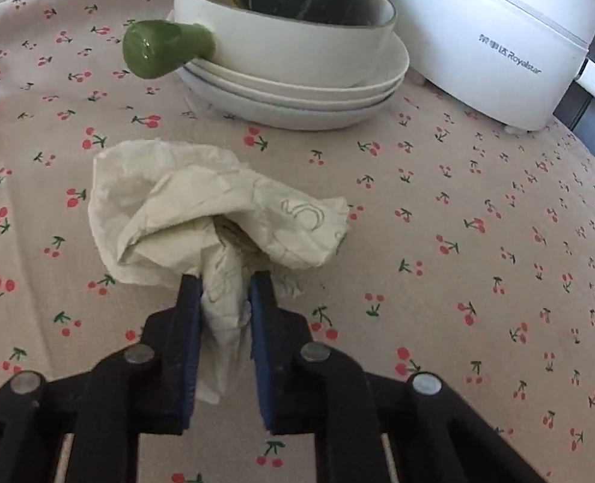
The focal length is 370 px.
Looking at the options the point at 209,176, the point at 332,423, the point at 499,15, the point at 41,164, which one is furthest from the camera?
the point at 499,15

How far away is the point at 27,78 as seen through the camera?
0.20m

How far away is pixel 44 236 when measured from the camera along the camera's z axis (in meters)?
0.15

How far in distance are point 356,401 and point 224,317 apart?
0.174ft

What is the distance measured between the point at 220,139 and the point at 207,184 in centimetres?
10.5

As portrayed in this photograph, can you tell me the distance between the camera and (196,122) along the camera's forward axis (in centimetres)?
21.0

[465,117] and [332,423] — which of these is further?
[465,117]

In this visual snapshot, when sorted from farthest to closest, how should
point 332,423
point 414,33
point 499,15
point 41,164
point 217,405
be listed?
point 414,33 > point 499,15 > point 41,164 > point 217,405 > point 332,423

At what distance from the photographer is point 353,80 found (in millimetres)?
198

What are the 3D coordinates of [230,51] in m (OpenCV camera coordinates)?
(-0.033, -0.100, 0.175)

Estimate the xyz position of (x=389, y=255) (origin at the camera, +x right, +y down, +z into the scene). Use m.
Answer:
(0.048, 0.008, 0.190)

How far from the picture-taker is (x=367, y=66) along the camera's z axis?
197 mm

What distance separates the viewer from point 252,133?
214 millimetres

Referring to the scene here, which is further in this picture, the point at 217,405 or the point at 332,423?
the point at 217,405

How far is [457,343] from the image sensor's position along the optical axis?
0.555ft

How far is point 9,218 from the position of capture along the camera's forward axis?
5.77 inches

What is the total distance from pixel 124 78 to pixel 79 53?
0.06 metres

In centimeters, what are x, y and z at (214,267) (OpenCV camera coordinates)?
(-2.5, 0.8, 11.1)

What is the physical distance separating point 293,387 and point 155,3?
34.4 centimetres

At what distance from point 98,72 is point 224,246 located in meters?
0.21

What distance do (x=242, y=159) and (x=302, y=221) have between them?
95 millimetres

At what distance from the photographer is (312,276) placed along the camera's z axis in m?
0.18

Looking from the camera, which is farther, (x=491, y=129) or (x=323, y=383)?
(x=491, y=129)
